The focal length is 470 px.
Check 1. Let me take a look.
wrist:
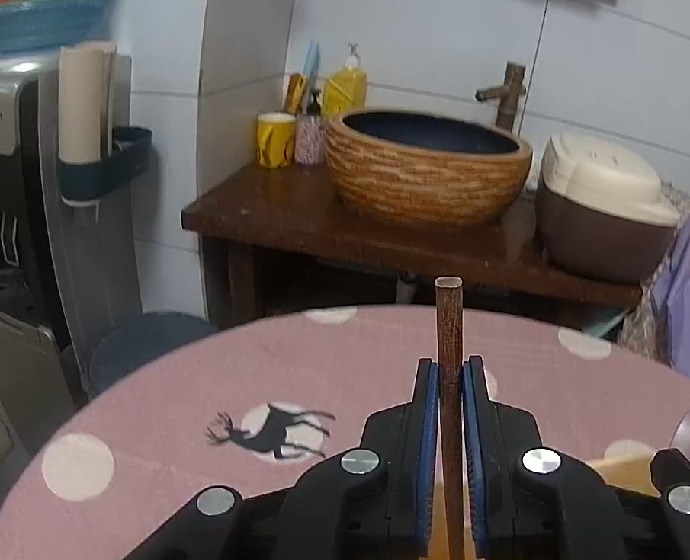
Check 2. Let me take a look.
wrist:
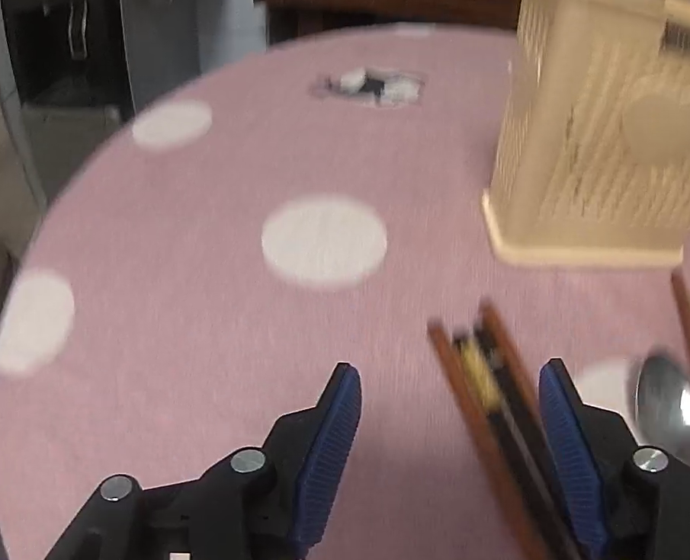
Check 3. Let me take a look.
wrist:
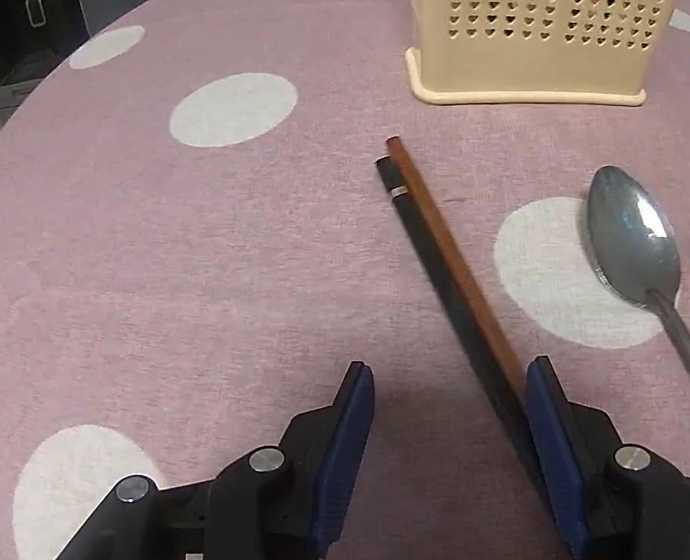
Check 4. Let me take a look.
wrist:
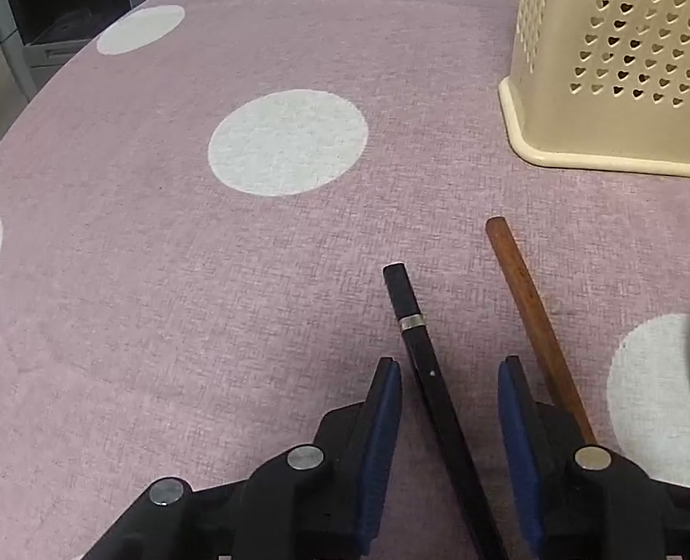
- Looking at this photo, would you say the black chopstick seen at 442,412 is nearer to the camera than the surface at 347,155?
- Yes.
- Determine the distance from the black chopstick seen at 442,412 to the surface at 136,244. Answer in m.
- 0.127 m.
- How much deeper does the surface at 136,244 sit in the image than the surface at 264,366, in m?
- 0.031 m.
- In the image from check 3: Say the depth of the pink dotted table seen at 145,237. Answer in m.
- 0.181 m.
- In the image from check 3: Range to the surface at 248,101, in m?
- 0.230 m.
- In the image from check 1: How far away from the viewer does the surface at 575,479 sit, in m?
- 0.065 m.
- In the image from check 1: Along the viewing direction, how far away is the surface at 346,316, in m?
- 0.539 m.
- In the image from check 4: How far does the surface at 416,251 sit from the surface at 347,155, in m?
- 0.055 m.
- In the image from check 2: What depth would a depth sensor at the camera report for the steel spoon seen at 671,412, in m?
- 0.161 m.
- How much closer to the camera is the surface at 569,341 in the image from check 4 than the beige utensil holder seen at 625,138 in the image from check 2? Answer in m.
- 0.050 m.
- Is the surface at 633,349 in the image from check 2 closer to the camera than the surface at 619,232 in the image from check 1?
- Yes.
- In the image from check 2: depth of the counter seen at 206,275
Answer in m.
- 0.244 m.
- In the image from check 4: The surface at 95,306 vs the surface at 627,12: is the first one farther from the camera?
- Yes.
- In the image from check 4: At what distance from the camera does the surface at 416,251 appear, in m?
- 0.155 m.
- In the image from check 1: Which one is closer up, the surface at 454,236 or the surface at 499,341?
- The surface at 499,341.
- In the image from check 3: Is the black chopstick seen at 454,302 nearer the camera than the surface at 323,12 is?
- Yes.
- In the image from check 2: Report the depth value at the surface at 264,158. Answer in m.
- 0.318 m.
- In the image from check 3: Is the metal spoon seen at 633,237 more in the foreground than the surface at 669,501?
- No.
